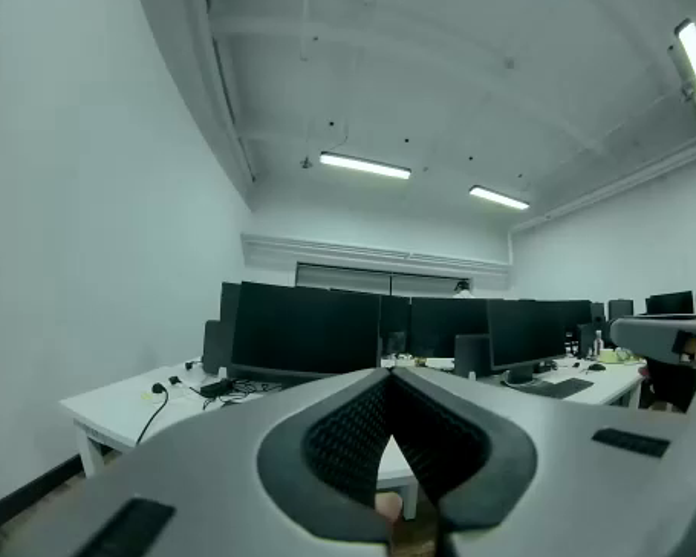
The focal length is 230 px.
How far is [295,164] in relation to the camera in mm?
3634

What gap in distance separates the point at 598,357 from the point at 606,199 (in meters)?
3.087

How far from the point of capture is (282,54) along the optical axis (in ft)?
5.920

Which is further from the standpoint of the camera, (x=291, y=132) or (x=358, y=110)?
(x=291, y=132)

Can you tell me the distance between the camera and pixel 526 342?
893 millimetres

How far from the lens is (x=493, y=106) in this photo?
1.935 m

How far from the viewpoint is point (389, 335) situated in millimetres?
1390

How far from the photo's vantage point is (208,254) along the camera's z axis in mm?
2510

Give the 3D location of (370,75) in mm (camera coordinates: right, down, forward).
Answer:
(150, -2188, 1954)

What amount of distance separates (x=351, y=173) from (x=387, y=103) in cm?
151.4

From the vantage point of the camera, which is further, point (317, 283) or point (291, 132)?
point (317, 283)

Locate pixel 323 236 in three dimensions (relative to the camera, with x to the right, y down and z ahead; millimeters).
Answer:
(-421, -700, 3872)

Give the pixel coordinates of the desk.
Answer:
(138, 397)

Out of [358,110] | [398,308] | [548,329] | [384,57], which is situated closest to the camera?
[548,329]

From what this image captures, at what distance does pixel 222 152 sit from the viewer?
2566 mm

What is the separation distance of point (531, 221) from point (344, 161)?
370.8 centimetres

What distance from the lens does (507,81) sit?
1527 mm

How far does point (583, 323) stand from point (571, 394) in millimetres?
1274
